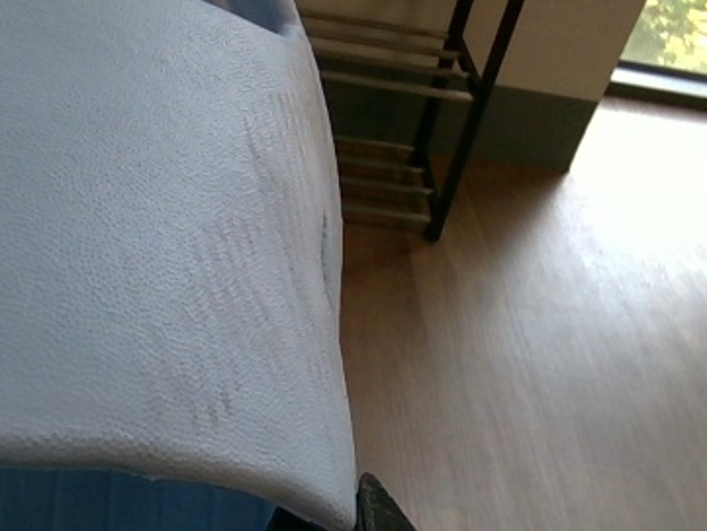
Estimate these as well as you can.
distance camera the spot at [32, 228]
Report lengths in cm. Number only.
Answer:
7
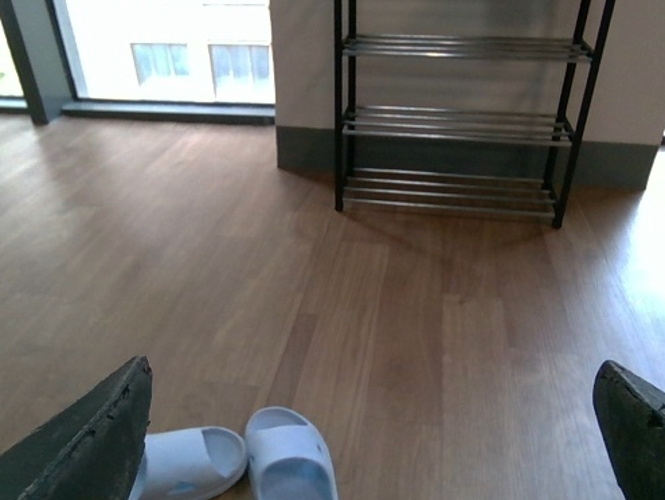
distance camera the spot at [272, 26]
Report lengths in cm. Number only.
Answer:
124
